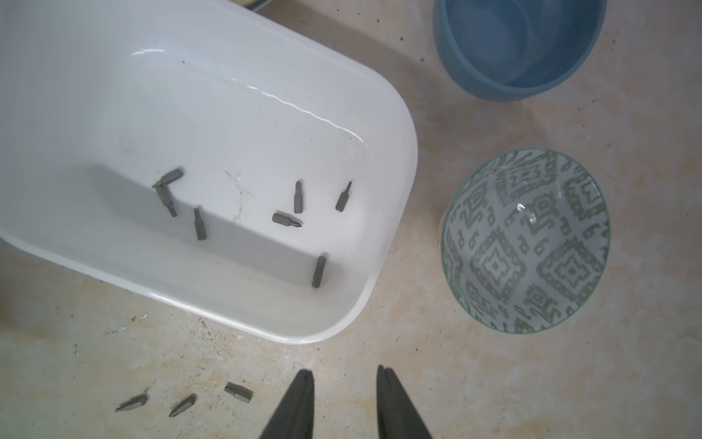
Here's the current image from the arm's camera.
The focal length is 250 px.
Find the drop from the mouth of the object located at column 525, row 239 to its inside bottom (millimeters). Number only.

46

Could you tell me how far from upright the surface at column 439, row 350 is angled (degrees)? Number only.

90

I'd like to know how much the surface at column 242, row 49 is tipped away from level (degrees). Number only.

79

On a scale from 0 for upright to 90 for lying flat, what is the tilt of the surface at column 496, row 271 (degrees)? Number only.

67

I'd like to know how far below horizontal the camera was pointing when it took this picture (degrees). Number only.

85

